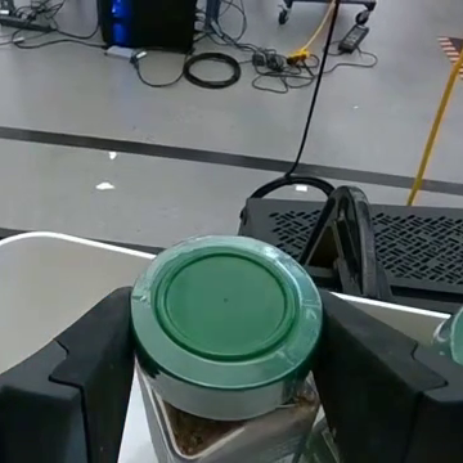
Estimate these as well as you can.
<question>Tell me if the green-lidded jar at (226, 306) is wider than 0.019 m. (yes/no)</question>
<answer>yes</answer>
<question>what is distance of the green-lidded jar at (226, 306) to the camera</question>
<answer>about 0.093 m</answer>
